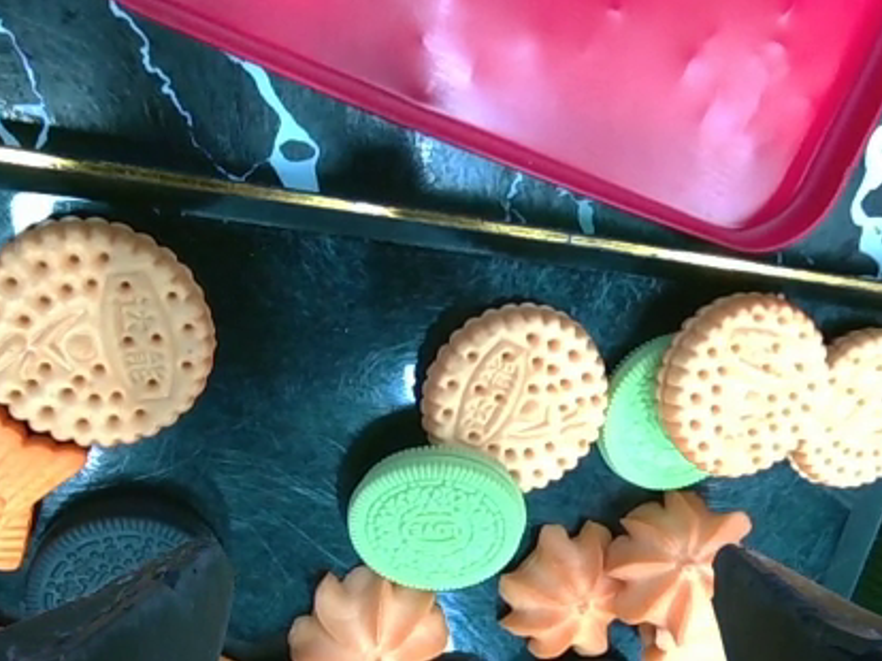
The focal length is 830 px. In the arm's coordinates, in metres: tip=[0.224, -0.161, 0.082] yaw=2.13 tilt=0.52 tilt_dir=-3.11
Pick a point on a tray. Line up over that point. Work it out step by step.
Tray: pixel (335, 295)
Spot straight below the gripper: (415, 438)
Gap right in the picture: about -0.015 m
Gap up in the picture: about 0.032 m
Picture right, in the arm's axes = (cos(yaw), sin(yaw)) = (cos(2.13), sin(2.13)) = (-0.531, 0.848)
Picture up, in the arm's axes = (-sin(yaw), cos(yaw)) = (-0.848, -0.531)
Move = gap right * picture right + gap up * picture up = -0.015 * (-0.531, 0.848) + 0.032 * (-0.848, -0.531) = (-0.019, -0.030) m
Target = tip + move = (0.224, -0.161) + (-0.019, -0.030) = (0.205, -0.191) m
Distance to move = sqrt((-0.019)^2 + (-0.030)^2) = 0.036 m
Lined up to begin with (within 0.02 m)? 0.036 >= 0.02, so no
